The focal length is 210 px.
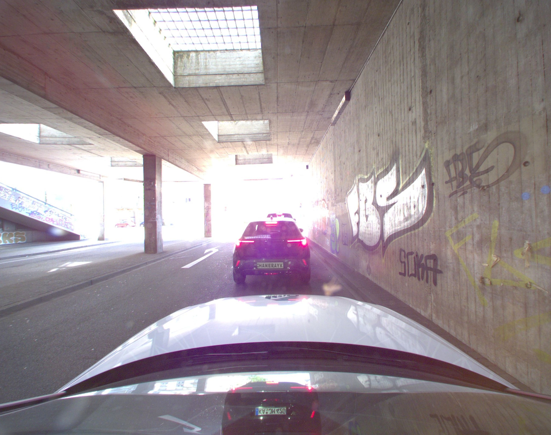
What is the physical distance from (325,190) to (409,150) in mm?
5708

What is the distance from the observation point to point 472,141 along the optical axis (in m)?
2.17

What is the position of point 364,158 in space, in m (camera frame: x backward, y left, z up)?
(-4.87, -2.01, 1.34)

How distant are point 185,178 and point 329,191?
13.0m

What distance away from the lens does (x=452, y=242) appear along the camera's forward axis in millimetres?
2435

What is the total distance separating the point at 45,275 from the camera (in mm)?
5745

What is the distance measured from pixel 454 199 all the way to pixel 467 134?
708 millimetres

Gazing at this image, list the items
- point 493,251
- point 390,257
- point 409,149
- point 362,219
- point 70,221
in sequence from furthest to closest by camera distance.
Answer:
point 70,221 → point 362,219 → point 390,257 → point 409,149 → point 493,251

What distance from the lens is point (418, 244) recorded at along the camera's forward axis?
3.05m

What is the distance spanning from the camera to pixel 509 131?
5.95ft

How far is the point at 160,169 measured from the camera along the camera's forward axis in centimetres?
890

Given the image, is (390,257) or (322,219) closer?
(390,257)

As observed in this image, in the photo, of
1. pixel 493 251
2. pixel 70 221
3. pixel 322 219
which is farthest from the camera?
pixel 70 221

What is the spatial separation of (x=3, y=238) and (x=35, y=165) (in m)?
5.55

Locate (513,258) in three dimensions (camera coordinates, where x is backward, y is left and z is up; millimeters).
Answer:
(-1792, -2036, -360)

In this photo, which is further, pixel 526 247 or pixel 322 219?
pixel 322 219

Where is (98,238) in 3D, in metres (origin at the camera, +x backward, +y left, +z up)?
(-16.74, 14.70, -1.76)

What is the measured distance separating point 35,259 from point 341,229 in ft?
40.3

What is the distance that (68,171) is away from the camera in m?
13.1

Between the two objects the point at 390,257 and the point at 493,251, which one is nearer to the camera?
the point at 493,251

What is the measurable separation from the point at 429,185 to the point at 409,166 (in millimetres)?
537

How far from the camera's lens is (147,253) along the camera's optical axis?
850 centimetres

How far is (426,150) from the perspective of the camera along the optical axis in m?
2.82
